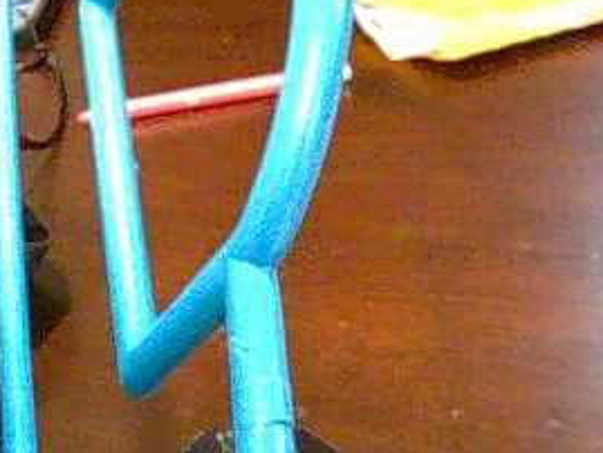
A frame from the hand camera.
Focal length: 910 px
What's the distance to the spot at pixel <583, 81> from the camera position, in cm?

Around 44.9 cm

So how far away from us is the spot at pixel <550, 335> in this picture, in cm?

Around 30.7 cm

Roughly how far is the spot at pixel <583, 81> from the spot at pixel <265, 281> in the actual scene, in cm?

Around 37.3 cm

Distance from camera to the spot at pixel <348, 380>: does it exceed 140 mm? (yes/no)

Yes

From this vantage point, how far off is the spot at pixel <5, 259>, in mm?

Around 158 mm

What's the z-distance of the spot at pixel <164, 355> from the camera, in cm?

Around 12.6 cm

